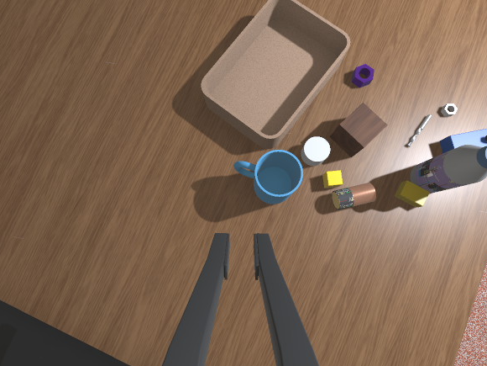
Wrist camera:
The distance from the fingertips to the mug is thirty centimetres.
The distance from the fingertips to the cube at x=358, y=129 is thirty-four centimetres.
The distance from the fingertips to the block at x=411, y=193 is thirty-nine centimetres.
The distance from the fingertips to the cylinder is thirty-two centimetres.
